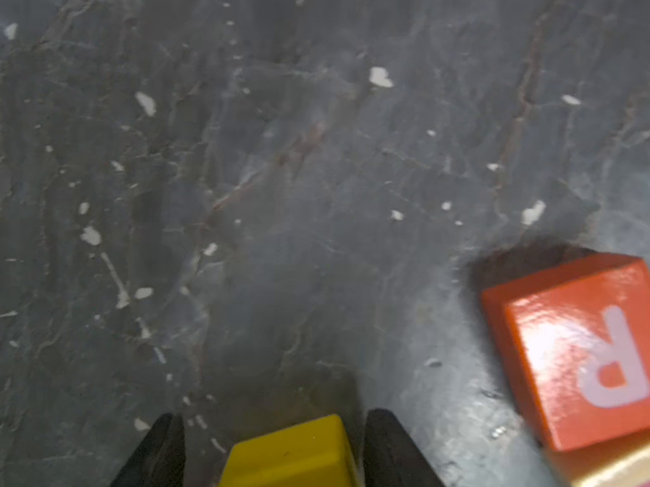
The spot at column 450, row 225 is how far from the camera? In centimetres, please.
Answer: 10.7 centimetres
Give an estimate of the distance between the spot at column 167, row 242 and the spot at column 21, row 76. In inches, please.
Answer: 2.3 inches
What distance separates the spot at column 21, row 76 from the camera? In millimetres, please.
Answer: 104 millimetres
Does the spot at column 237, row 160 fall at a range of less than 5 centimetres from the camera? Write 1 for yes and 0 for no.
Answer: 0
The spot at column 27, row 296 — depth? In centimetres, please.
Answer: 10.8 centimetres
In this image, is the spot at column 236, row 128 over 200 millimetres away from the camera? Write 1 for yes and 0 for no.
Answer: 0
